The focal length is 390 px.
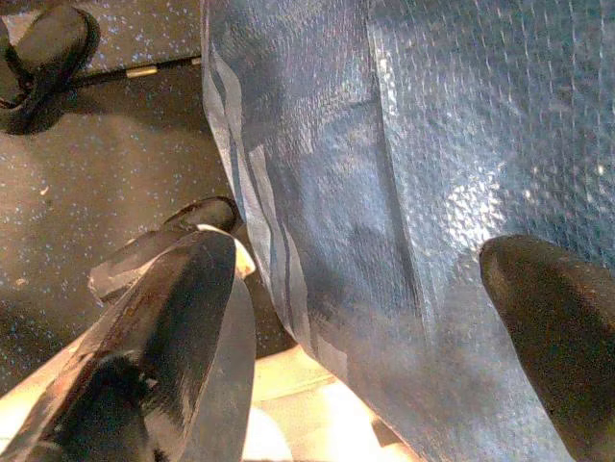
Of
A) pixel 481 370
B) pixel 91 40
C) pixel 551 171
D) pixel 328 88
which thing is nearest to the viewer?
pixel 551 171

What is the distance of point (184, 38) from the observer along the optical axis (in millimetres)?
553

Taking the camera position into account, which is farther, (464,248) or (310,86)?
(310,86)

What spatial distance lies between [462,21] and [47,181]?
2.078 ft

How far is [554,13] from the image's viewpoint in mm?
85

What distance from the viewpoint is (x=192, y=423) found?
2.91 inches

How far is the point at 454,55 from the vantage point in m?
0.107

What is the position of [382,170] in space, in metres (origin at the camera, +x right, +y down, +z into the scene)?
(0.028, -0.021, 0.144)

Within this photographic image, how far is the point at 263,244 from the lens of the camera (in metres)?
0.302

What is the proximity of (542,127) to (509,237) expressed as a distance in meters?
0.029

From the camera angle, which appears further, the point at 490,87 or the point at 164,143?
the point at 164,143

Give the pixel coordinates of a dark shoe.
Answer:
[43,43]

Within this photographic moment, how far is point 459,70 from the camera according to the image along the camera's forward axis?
10.7 centimetres

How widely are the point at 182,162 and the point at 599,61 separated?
57.3cm

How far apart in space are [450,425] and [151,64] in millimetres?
586

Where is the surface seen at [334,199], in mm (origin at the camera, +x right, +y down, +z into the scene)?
(13, -13, 182)

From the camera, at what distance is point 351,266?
0.604ft

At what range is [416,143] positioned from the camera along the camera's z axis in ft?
0.405
